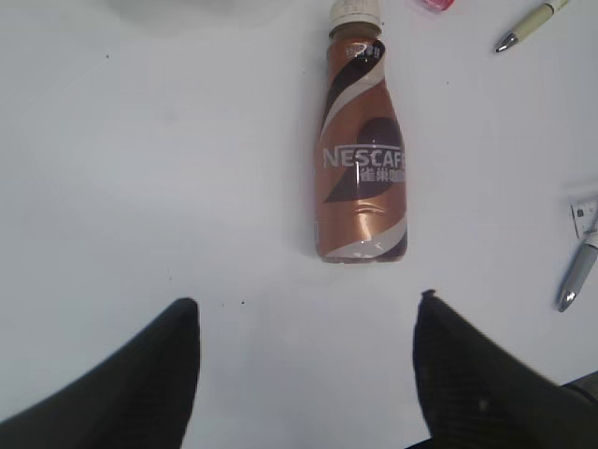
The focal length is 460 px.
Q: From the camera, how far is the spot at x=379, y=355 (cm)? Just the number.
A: 32.3
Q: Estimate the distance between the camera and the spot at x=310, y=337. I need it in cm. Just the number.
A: 31.4
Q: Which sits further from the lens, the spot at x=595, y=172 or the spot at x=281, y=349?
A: spot at x=595, y=172
